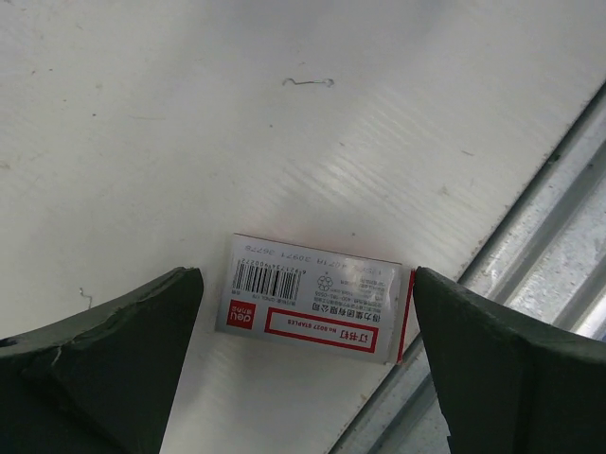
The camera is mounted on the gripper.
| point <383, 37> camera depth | 0.151 m. |
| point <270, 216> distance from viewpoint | 0.156 m. |
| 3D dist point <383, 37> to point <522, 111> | 0.064 m. |
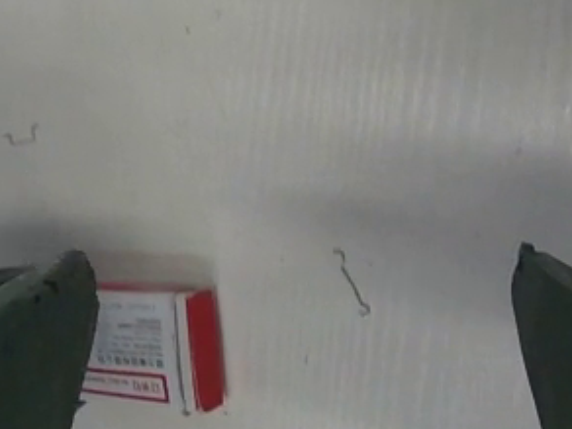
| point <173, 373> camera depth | 0.240 m. |
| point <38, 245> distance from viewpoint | 0.285 m. |
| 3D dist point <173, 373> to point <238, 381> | 0.020 m. |
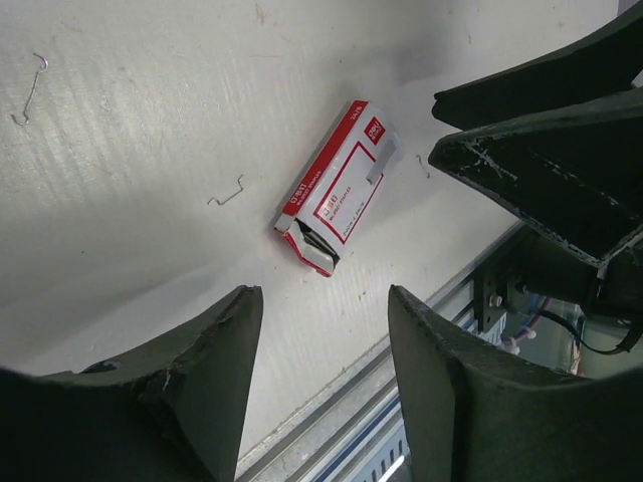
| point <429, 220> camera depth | 0.269 m. |
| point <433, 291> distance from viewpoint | 0.293 m. |
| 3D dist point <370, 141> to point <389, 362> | 0.160 m. |
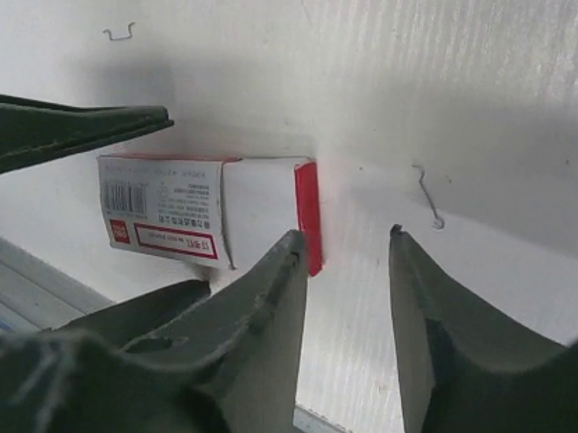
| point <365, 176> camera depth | 0.167 m. |
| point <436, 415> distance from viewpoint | 0.068 m. |
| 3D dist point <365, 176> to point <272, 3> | 0.063 m. |
